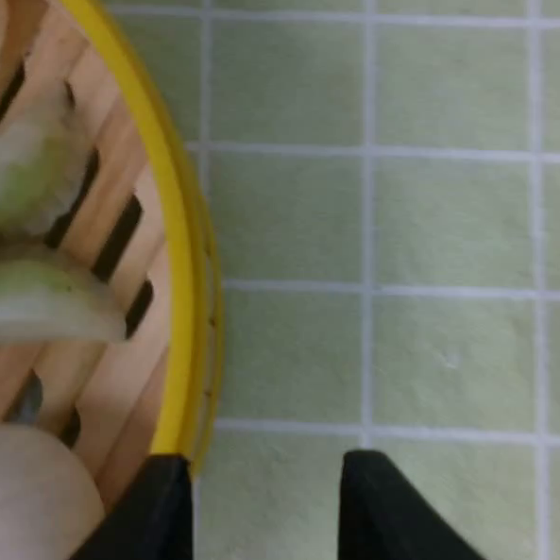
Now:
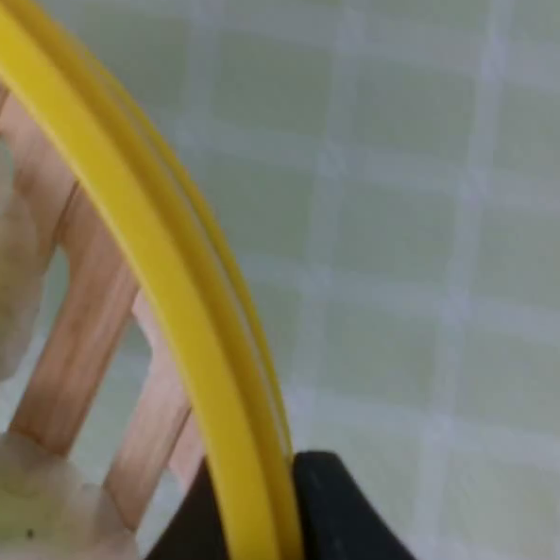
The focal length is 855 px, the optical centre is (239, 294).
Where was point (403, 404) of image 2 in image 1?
[310, 155]
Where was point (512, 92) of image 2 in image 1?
out of view
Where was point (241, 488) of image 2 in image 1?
moved
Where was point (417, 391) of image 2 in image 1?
[324, 137]
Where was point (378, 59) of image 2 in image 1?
out of view
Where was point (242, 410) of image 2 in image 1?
moved
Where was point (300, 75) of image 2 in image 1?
out of view
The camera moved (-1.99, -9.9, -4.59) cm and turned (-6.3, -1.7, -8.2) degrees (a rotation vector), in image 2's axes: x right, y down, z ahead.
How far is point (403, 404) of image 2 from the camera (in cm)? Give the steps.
Same point in image 1: (310, 155)
Lens distortion: small
Without the rotation = (310, 155) rotated by (6.3, 1.7, 8.2) degrees = (364, 70)
Shift in y = 70 − 404 = -334 px
Pixels from centre = 70 − 294 = -224 px
Depth = (focal length × move down − pixels from centre × move ahead) / shift = (855 × (-9.9) − (-224) × (-4.59)) / (-334) = (-8464.5 − 1028.16) / (-334) = -9492.66 / (-334) = 28.4 cm
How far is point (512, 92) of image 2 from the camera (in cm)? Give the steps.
Same point in image 1: out of view, so can't triangulate
Estimated depth ≈ 27.6 cm
